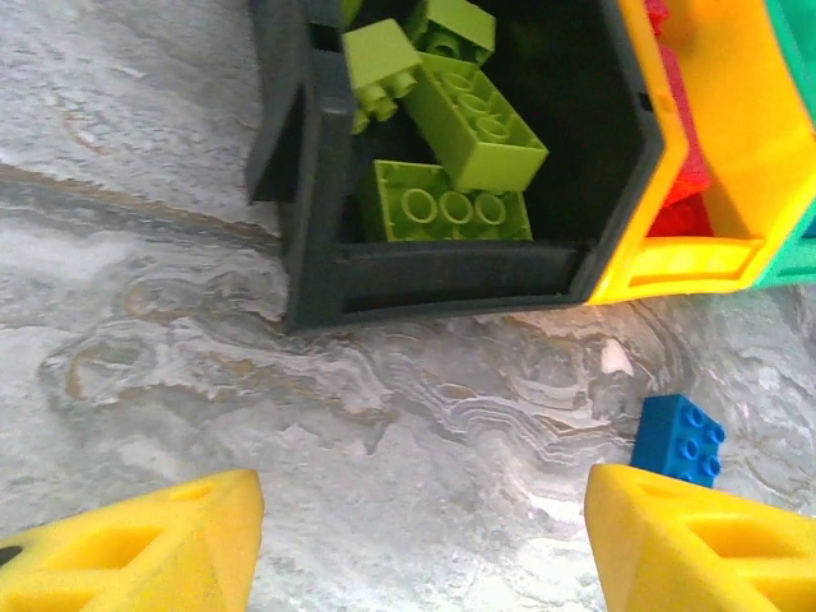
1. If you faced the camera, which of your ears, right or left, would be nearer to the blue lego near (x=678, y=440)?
Left
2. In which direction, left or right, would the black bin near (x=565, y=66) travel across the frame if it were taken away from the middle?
Right
